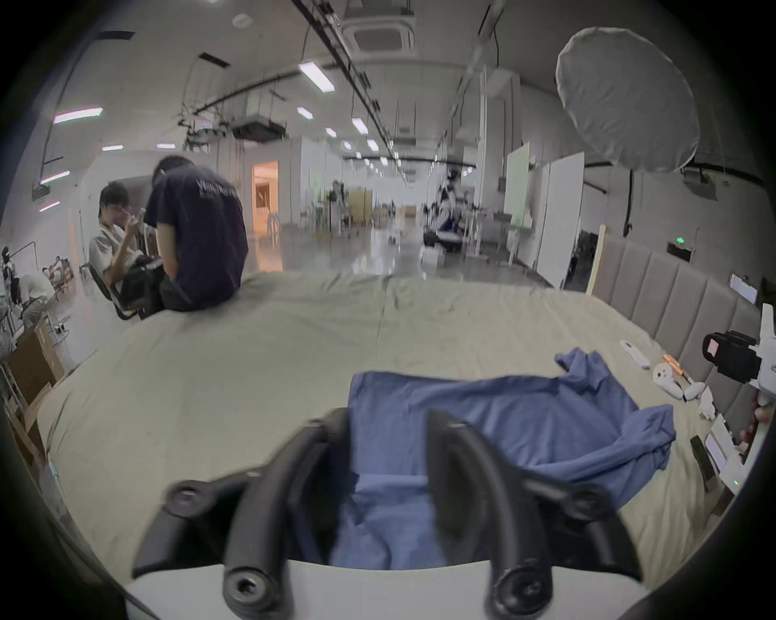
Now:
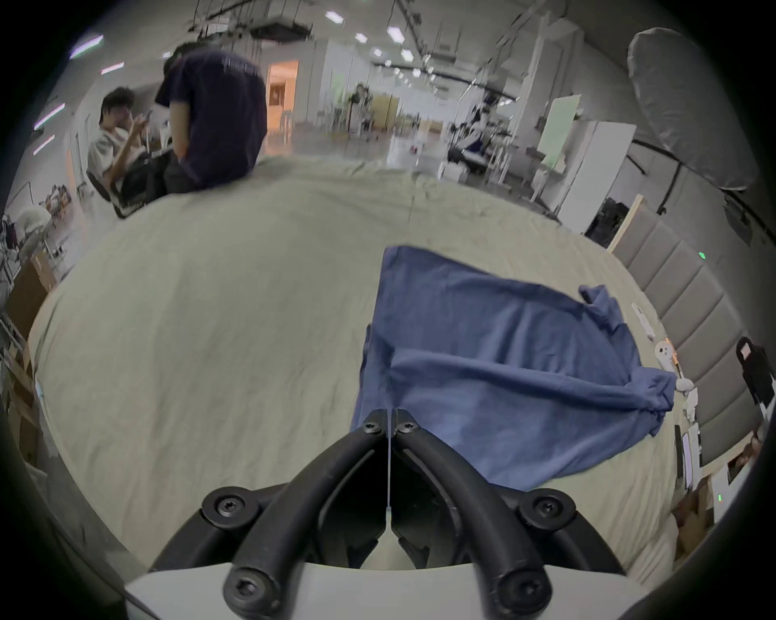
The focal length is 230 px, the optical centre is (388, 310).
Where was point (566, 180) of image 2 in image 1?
[536, 232]
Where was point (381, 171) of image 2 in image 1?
[355, 281]
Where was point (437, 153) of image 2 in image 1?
[415, 238]
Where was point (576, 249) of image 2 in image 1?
[551, 311]
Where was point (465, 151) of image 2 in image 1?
[439, 232]
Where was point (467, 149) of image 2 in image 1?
[440, 229]
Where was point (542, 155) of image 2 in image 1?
[509, 216]
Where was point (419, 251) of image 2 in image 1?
[384, 374]
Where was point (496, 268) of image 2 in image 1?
[463, 370]
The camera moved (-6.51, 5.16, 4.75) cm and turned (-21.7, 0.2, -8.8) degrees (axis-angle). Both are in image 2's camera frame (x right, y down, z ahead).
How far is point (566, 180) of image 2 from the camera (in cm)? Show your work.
Same point in image 1: (536, 232)
Lens distortion: too large to triangulate
Depth: about 238.1 cm
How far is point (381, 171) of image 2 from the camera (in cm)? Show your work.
Same point in image 1: (355, 281)
Lens distortion: too large to triangulate
Depth: about 70.3 cm
